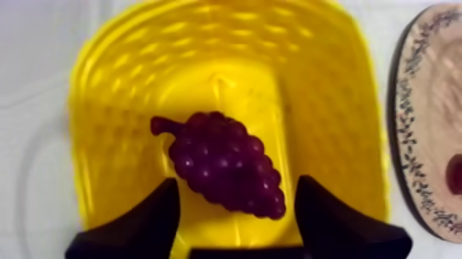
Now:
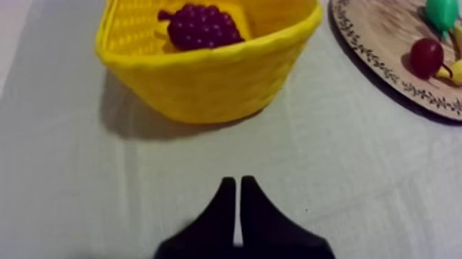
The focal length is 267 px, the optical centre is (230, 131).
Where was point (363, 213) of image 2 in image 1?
out of view
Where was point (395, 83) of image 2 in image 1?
[427, 214]
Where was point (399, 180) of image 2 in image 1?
out of view
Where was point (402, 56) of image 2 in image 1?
[449, 162]
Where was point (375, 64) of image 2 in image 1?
[418, 189]
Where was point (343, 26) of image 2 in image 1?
[402, 123]
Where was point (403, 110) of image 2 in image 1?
[422, 234]
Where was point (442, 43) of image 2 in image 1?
out of view
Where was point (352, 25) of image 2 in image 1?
[413, 119]
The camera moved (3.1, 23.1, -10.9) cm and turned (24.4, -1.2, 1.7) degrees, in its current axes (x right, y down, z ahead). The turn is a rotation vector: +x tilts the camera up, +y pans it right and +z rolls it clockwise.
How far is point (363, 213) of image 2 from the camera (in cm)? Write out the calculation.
In image 1: out of view, so can't triangulate
Depth by eye ≈ 22.4 cm
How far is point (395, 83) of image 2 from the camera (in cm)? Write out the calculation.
In image 1: (427, 214)
Lens distortion: too large to triangulate
Depth by eye ≈ 27.6 cm
